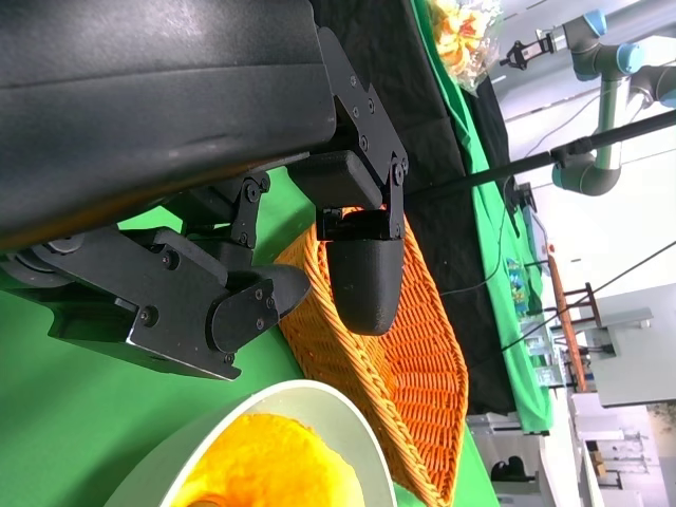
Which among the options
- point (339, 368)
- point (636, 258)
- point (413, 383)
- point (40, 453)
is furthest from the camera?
point (636, 258)

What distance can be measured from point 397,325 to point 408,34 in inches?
20.86

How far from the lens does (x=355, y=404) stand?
0.342 meters

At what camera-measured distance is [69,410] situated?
8.19 inches

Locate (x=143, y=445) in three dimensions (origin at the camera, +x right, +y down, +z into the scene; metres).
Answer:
(-0.117, 0.110, 0.236)

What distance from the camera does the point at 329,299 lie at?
0.286 m

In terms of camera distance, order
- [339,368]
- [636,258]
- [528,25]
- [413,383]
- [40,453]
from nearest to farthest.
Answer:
[40,453]
[339,368]
[413,383]
[528,25]
[636,258]

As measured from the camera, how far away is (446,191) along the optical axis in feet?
2.620

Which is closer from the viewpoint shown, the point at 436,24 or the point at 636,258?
the point at 436,24

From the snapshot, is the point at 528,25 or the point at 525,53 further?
the point at 528,25

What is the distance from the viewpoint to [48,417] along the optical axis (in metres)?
0.200

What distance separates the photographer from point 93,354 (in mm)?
224

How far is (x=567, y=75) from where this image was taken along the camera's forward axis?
1495mm

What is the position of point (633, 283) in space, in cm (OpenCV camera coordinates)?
(124.2, 12.7, 175.8)

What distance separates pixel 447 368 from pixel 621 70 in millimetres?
1041

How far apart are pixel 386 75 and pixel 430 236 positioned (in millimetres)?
334

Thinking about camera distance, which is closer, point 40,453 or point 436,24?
point 40,453

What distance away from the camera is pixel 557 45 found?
1.126 meters

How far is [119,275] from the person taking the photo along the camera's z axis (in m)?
0.077

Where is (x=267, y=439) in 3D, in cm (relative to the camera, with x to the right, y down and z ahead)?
(-4.1, 9.9, 21.9)

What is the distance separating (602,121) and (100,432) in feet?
4.493

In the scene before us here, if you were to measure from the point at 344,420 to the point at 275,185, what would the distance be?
0.229m

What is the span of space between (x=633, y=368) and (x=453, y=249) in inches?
34.28
